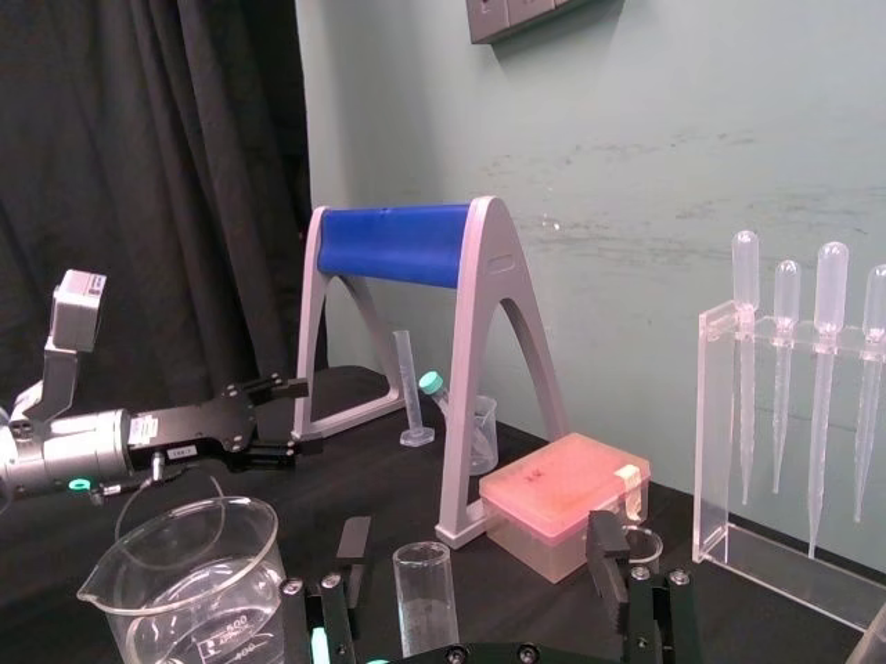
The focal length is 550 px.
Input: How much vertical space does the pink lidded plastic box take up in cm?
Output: 5.5 cm
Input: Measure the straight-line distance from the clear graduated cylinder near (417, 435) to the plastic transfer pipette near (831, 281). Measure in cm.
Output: 44.3 cm
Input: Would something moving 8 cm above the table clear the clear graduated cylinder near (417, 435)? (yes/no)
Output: no
